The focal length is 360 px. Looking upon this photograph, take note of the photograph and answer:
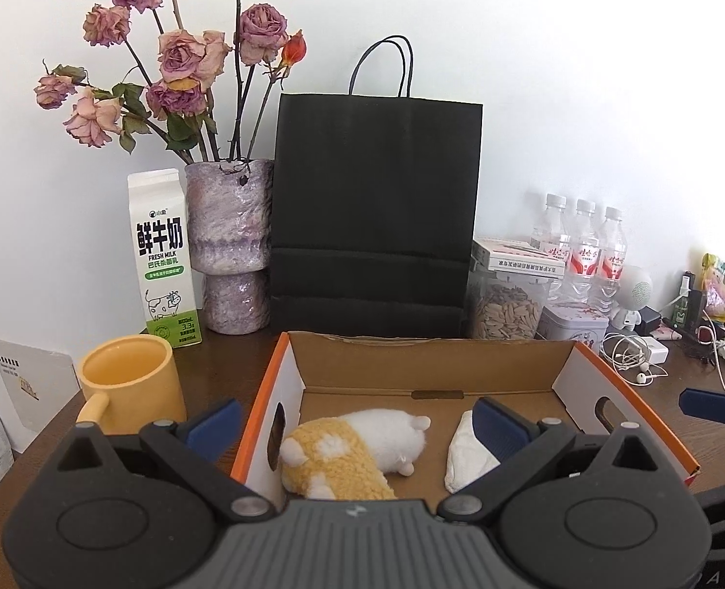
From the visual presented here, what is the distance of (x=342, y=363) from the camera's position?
0.360 metres

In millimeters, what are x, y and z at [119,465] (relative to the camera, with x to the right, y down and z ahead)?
(-56, 38, 62)

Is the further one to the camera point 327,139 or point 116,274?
point 116,274

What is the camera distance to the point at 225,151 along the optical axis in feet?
1.531

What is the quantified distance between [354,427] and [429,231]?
267mm

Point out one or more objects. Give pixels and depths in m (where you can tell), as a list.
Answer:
- milk carton [163,259]: 0.395 m
- black paper bag [374,210]: 0.433 m
- yellow-and-white plush toy [350,448]: 0.226 m
- white folded cloth [467,453]: 0.277 m
- open cardboard box [433,361]: 0.362 m
- yellow mug [131,380]

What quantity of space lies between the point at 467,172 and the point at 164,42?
373 mm

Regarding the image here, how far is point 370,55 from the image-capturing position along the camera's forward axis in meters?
0.451

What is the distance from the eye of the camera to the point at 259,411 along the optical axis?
230 millimetres

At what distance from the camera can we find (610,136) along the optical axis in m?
0.483

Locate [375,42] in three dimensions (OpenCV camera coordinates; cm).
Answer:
(2.1, -38.0, 45.2)

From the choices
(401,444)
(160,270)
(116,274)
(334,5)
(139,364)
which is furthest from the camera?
(116,274)

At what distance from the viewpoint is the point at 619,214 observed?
1.613ft

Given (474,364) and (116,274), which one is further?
(116,274)

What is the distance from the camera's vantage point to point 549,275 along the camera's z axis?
1.246ft

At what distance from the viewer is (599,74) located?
445 mm

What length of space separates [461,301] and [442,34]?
410 mm

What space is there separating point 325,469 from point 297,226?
0.308 metres
